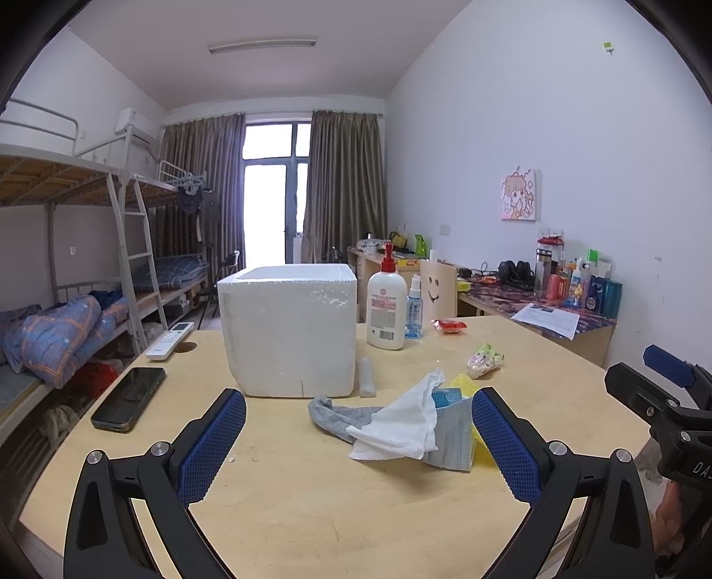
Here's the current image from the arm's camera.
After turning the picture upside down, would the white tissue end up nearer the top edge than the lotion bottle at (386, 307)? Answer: yes
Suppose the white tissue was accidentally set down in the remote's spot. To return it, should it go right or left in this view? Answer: right
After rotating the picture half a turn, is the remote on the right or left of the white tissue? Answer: right
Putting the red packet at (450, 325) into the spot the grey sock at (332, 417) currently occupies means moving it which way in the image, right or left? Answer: left
